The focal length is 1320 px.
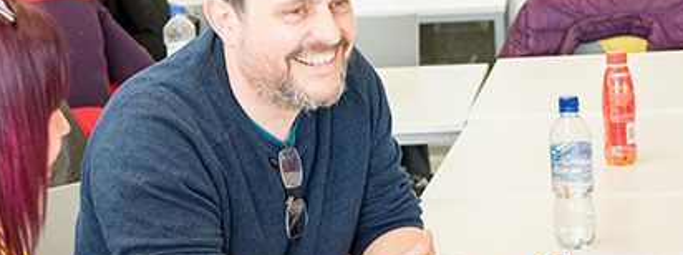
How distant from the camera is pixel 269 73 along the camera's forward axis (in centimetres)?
194

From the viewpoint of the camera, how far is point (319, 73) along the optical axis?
1.96m

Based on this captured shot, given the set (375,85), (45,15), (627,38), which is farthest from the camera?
(627,38)

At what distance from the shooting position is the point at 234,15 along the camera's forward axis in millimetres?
1977

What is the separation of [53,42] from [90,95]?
2.20 metres

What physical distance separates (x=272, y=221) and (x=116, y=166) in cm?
26

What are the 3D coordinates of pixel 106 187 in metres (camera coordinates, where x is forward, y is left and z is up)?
(1.84, 0.32, -0.08)

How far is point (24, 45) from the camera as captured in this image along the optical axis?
137cm

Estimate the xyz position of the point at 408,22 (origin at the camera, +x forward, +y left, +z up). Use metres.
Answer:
(4.55, -0.23, 0.36)

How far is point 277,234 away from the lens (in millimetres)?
1981

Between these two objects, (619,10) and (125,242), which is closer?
(125,242)

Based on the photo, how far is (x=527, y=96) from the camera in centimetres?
371

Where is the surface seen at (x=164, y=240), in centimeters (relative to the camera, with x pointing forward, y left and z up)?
(181, 24, -15)

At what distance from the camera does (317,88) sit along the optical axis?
196 cm

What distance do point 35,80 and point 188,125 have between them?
0.51 metres

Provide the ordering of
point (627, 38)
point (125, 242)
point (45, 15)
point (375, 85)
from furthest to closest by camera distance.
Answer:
point (627, 38) → point (375, 85) → point (125, 242) → point (45, 15)

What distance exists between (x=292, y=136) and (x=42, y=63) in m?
0.68

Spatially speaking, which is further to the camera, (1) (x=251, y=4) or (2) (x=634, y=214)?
(2) (x=634, y=214)

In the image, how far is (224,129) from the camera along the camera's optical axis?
192 cm

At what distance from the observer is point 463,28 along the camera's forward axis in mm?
6312

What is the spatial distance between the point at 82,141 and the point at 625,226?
3.85 ft

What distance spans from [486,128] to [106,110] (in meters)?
1.54

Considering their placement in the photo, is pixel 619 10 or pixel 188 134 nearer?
pixel 188 134
